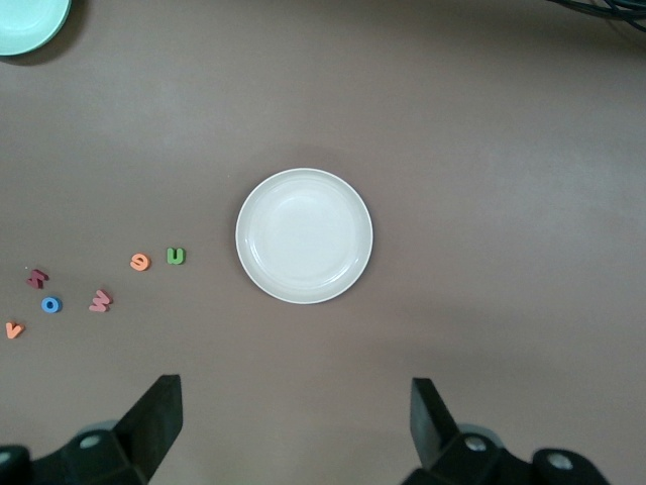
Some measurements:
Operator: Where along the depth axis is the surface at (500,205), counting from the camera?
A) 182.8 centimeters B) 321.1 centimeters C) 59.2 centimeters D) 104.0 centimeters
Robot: C
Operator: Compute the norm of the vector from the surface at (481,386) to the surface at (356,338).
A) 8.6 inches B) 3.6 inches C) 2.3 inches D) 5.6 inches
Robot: A
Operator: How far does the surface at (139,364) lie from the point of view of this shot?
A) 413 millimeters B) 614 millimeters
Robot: B
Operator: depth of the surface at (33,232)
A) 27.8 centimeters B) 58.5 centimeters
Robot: B
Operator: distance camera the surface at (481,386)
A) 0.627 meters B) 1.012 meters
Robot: A
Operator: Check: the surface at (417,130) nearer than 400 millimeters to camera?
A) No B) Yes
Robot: A
